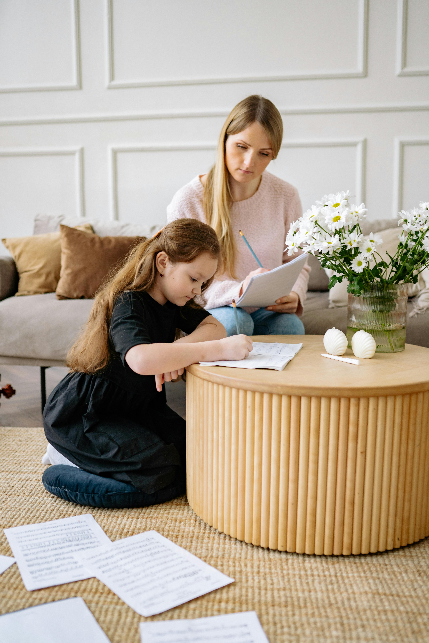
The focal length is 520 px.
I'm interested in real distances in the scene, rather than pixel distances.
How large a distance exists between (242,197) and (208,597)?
1311 millimetres

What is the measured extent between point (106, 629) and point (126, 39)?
9.59ft

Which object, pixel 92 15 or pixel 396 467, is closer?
pixel 396 467

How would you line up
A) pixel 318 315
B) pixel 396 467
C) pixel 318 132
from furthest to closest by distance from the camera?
pixel 318 132 → pixel 318 315 → pixel 396 467

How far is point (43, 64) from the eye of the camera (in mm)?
2998

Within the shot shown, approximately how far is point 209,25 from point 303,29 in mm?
507

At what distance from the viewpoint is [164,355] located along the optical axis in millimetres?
1128

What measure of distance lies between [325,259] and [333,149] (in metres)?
1.76

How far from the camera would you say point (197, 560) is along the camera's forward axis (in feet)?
3.39

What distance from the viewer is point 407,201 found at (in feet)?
9.14

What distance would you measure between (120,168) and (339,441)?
2.44 metres

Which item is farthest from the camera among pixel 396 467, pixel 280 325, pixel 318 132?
pixel 318 132

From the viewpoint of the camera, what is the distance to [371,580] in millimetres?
973

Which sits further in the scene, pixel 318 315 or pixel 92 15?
pixel 92 15

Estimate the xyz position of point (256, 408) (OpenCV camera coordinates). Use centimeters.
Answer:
(8, 17, 102)

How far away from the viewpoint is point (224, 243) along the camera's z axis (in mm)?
1732

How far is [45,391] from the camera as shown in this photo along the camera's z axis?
2402 millimetres

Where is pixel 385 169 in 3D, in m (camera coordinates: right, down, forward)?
(0.92, -0.81, 2.77)

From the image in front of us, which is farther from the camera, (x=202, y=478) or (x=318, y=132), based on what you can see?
(x=318, y=132)

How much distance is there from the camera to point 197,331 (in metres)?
1.35

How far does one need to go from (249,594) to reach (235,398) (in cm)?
36

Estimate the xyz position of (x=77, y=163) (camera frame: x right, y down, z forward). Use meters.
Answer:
(-0.80, -0.93, 3.04)

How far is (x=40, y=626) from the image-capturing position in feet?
2.75
